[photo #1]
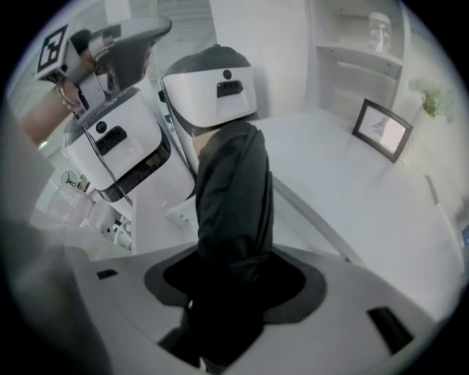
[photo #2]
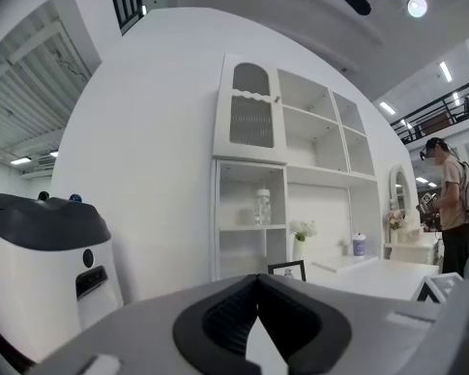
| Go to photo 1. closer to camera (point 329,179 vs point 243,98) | point 329,179 |
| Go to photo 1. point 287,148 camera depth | 189 mm |
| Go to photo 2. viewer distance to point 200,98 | 881 mm |
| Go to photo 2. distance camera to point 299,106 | 1004 mm |
